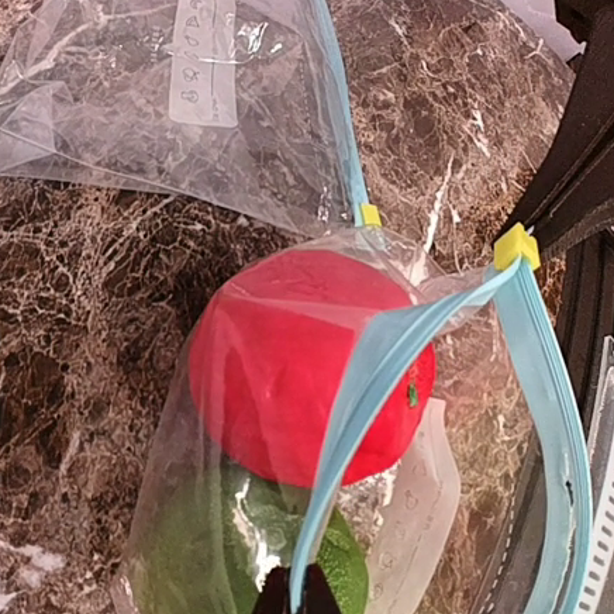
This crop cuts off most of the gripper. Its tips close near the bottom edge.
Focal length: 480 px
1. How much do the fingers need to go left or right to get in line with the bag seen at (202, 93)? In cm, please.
Something like 4.5 cm left.
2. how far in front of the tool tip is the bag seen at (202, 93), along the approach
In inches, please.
About 7.3 in along the axis.
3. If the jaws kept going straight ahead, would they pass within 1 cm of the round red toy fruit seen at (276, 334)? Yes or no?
No
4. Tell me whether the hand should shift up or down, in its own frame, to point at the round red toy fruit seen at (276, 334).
Shift up.
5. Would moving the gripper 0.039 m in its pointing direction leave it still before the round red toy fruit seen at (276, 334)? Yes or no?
Yes
